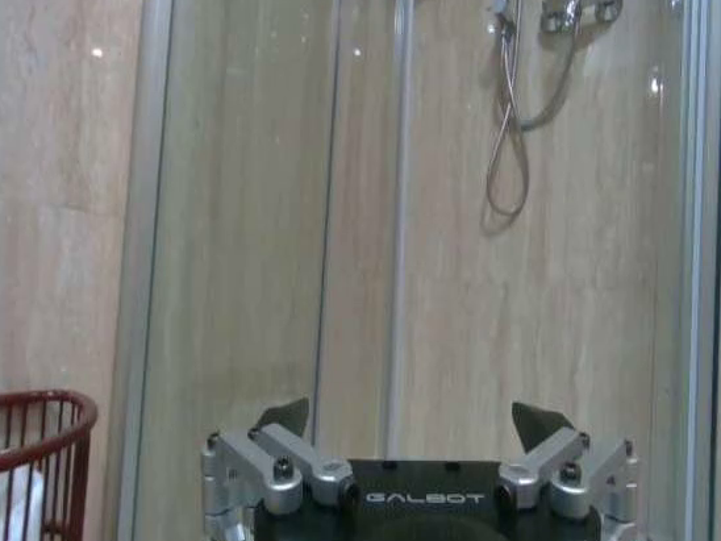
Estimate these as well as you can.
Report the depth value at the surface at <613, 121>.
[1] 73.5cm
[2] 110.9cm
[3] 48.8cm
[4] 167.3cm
2
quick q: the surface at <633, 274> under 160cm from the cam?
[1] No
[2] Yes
2
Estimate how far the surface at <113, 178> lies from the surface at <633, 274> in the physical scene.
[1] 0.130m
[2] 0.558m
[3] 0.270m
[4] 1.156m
4
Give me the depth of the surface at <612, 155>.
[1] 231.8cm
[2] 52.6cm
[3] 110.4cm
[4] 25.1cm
3
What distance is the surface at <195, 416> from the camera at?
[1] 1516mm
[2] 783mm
2
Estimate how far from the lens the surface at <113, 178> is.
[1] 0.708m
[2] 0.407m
1
